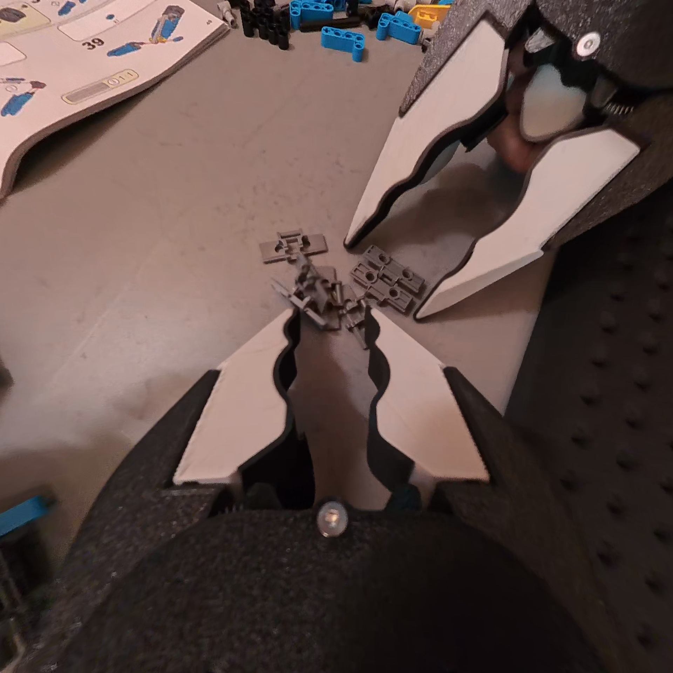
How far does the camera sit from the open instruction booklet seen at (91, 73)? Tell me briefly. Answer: Close to 17.4 cm.
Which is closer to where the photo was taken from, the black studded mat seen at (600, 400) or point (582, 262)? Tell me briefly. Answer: the black studded mat seen at (600, 400)
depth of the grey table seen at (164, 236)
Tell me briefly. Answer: Roughly 16.1 cm from the viewpoint.
